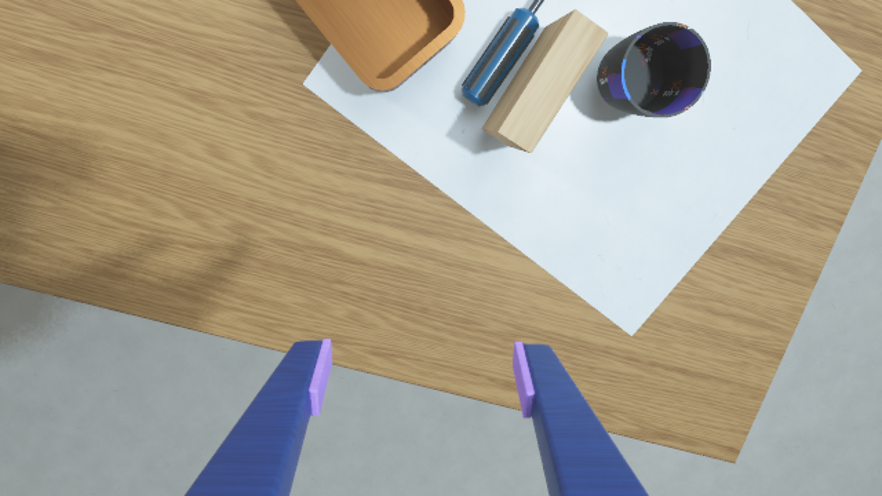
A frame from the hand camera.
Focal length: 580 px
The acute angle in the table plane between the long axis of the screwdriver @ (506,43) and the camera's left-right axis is 55°.
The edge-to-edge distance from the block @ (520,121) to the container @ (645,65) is 1.9 centimeters.
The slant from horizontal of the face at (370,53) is 0°.
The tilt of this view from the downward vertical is 14°.
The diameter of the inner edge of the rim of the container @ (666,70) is 5.6 centimeters.
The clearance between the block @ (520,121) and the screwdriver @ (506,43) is 0.4 centimeters.
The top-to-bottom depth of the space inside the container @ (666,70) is 5.7 centimeters.
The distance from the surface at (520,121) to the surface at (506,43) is 7.6 centimeters.
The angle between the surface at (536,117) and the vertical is 90°.
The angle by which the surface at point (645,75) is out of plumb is 90°.
